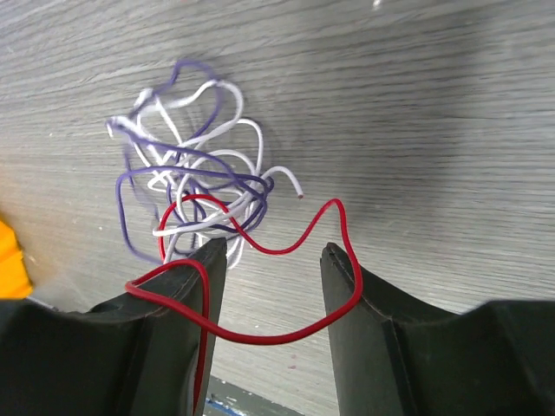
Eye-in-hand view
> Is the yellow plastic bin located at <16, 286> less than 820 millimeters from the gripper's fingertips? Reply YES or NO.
YES
